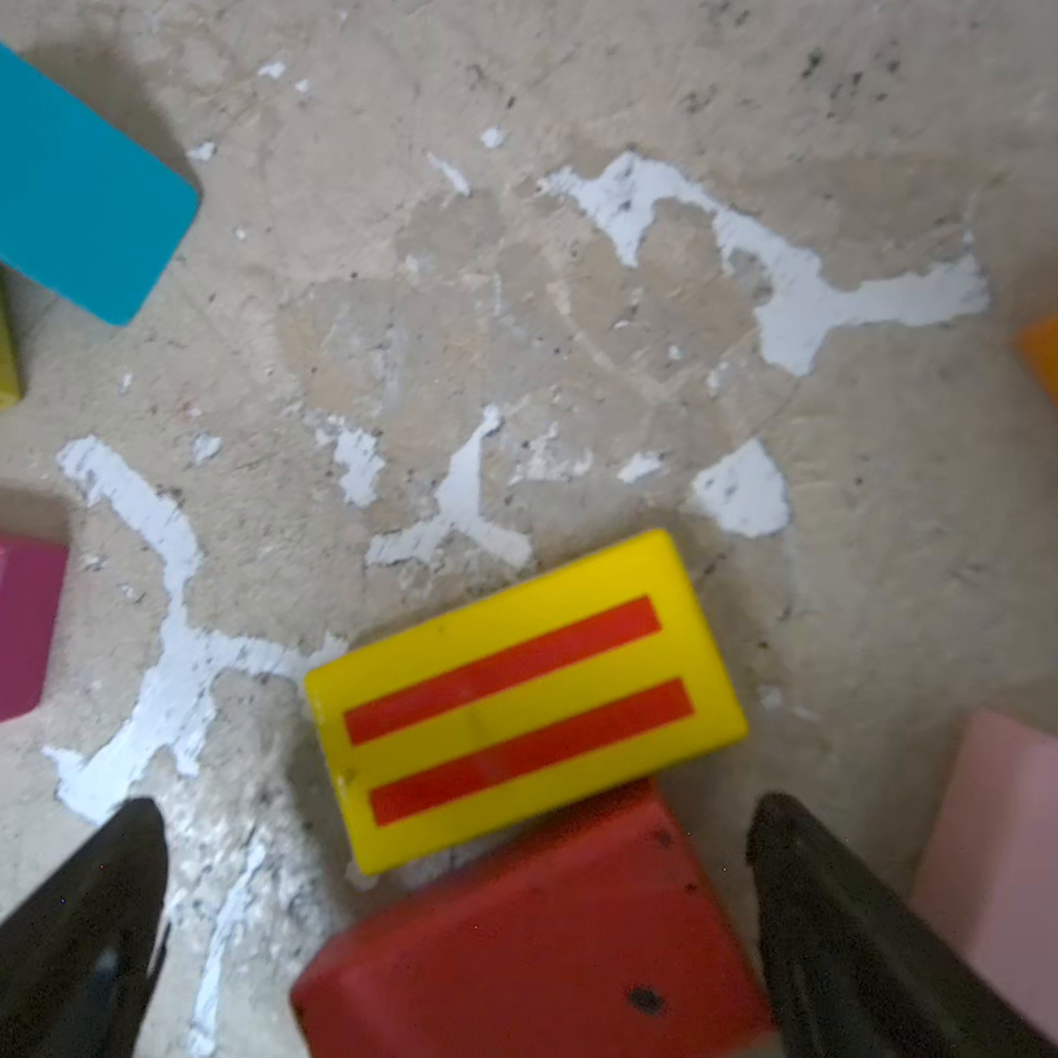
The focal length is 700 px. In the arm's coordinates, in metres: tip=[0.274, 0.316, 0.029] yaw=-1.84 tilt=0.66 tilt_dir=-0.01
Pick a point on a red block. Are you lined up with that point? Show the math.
Red block: at (567, 950)
Spot straight below the gripper: (451, 829)
Gap right in the picture ≈ 0.016 m
Gap up in the picture ≈ -0.010 m
Picture right, in the arm's axes = (cos(yaw), sin(yaw)) = (cos(-1.84), sin(-1.84)) = (-0.266, -0.964)
Picture up, in the arm's axes = (-sin(yaw), cos(yaw)) = (0.964, -0.266)
Move = gap right · picture right + gap up · picture up = 0.016 · (-0.266, -0.964) + (-0.010) · (0.964, -0.266) = (-0.014, -0.013) m
Target = tip + move = (0.274, 0.316) + (-0.014, -0.013) = (0.260, 0.303) m
Length of the move = √((-0.014)² + (-0.013)²) = 0.019 m
Lined up (within 0.02 m)? 0.019 < 0.02, so yes
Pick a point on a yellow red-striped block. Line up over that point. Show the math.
Yellow red-striped block: at (547, 694)
Spot straight below the gripper: (451, 829)
Gap right in the picture ≈ 0.015 m
Gap up in the picture ≈ 0.019 m
Picture right, in the arm's axes = (cos(yaw), sin(yaw)) = (cos(-1.84), sin(-1.84)) = (-0.266, -0.964)
Picture up, in the arm's axes = (-sin(yaw), cos(yaw)) = (0.964, -0.266)
Move = gap right · picture right + gap up · picture up = 0.015 · (-0.266, -0.964) + 0.019 · (0.964, -0.266) = (0.014, -0.020) m
Target = tip + move = (0.274, 0.316) + (0.014, -0.020) = (0.288, 0.296) m
Length of the move = √(0.014² + (-0.020)²) = 0.024 m
Lined up before the move (within 0.02 m)? 0.024 ≥ 0.02, so no
